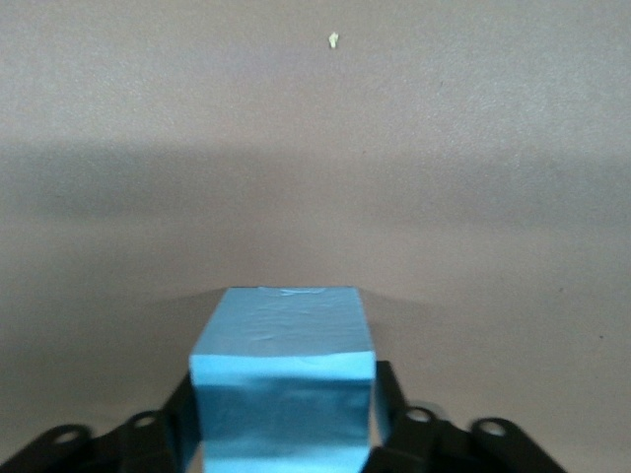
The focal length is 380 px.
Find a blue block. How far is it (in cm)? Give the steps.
Position in the image: (283, 355)
Edges: (192, 379), (373, 379)
Apparent span = 373 − 192 = 181 px
True span ≈ 6.0 cm
Distance = focal length × true span ÷ apparent span = 380 × 6.0 ÷ 181 = 12.6 cm
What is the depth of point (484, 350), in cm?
19.4
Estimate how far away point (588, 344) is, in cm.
19.3
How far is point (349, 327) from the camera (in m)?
0.144
